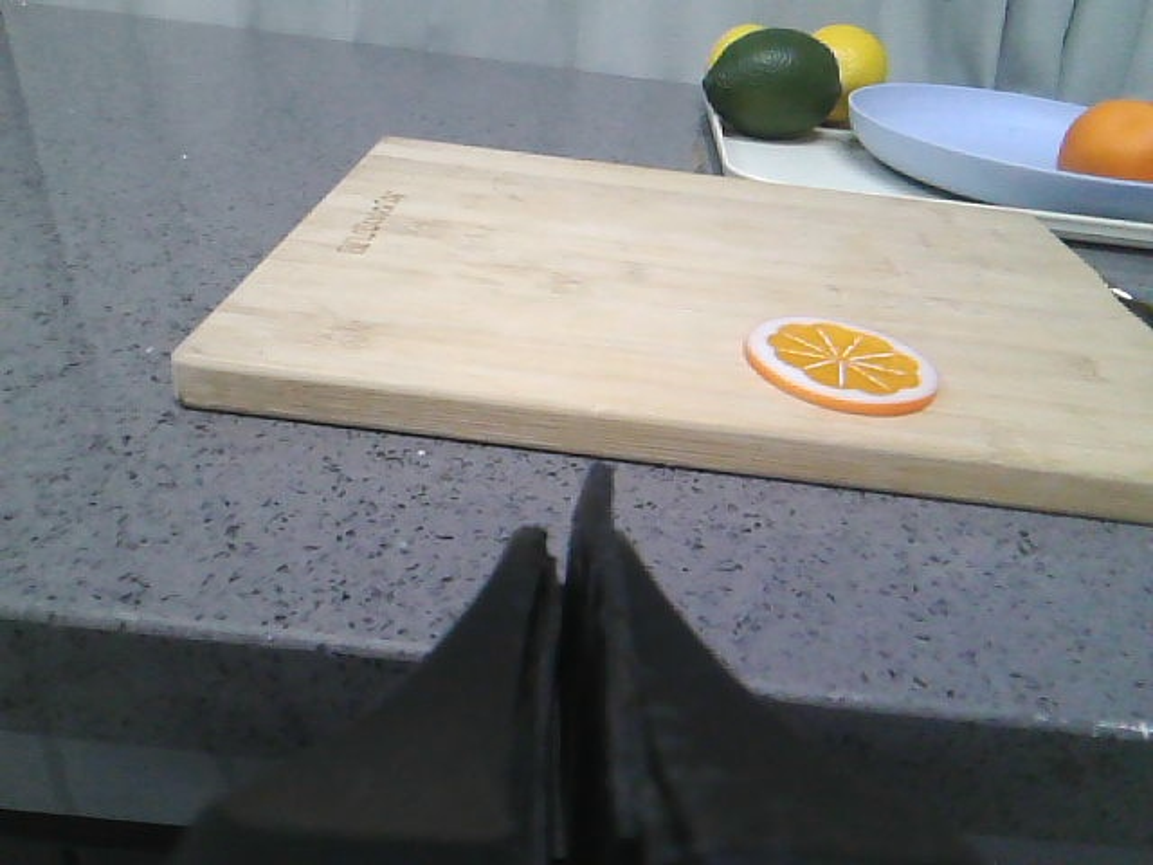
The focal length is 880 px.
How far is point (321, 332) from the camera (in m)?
0.264
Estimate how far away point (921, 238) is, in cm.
39.5
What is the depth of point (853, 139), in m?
0.604
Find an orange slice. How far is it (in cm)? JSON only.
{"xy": [847, 368], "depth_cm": 27.0}
